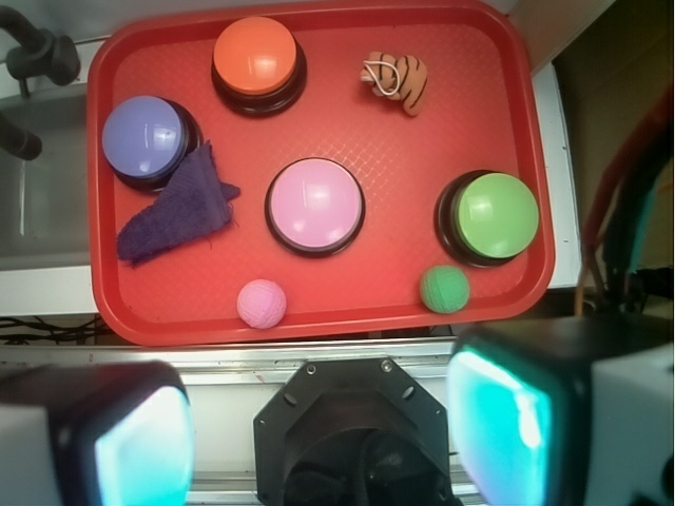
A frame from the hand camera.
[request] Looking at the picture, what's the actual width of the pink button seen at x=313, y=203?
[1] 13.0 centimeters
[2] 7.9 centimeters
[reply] 2
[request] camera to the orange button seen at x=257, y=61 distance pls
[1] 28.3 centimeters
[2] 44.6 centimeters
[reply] 1
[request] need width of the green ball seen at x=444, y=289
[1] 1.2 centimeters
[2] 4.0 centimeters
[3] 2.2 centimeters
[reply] 2
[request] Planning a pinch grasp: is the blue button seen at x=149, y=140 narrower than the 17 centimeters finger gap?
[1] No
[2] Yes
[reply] 2
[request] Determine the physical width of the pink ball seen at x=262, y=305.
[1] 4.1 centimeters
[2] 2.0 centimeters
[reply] 1
